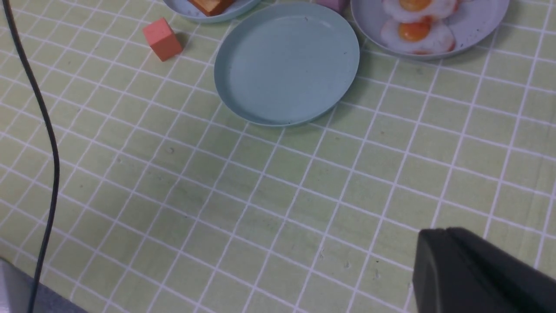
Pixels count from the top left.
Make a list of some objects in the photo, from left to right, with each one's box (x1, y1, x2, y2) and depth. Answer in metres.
- red block: [142, 18, 183, 61]; 0.538 m
- light blue plate: [214, 3, 360, 127]; 0.516 m
- gray plate: [351, 0, 510, 60]; 0.482 m
- fried egg: [381, 19, 456, 55]; 0.479 m

